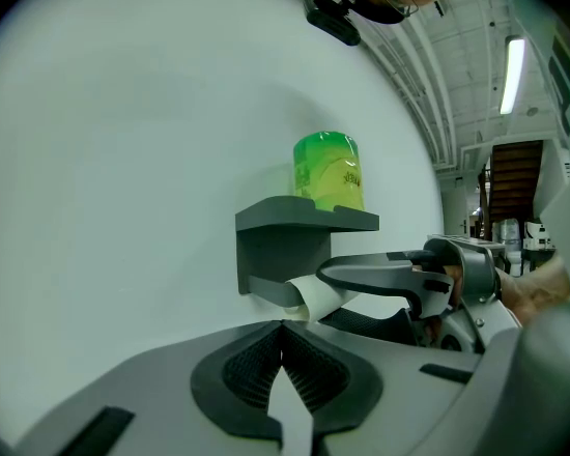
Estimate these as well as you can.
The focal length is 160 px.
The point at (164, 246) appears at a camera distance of 12.8 cm.
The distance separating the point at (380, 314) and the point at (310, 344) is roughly 43.7 cm.
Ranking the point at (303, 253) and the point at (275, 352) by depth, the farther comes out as the point at (303, 253).
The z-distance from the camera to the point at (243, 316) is 16.6 cm.
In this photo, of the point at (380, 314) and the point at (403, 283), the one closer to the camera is the point at (403, 283).
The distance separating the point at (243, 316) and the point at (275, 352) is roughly 9.3 cm.
